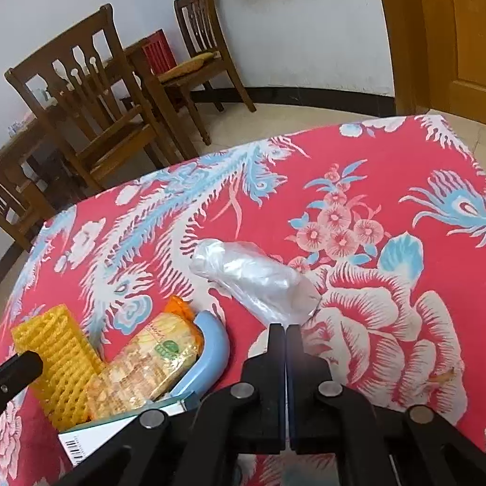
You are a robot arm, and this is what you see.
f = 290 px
[request] Going by the photo, to move the plastic bag at pixel (274, 291) to where the box at pixel (85, 438) is, would you go right or left?
1) left
2) right
[reply] 1
[request] Do you think the plastic bag at pixel (274, 291) is too wide for the gripper fingers if they open to 2 centimetres?
1) Yes
2) No
[reply] 1
[request] The box at pixel (85, 438) remains still. In the picture, must the plastic bag at pixel (274, 291) travel down or up to get to it?
1) down
2) up
[reply] 1
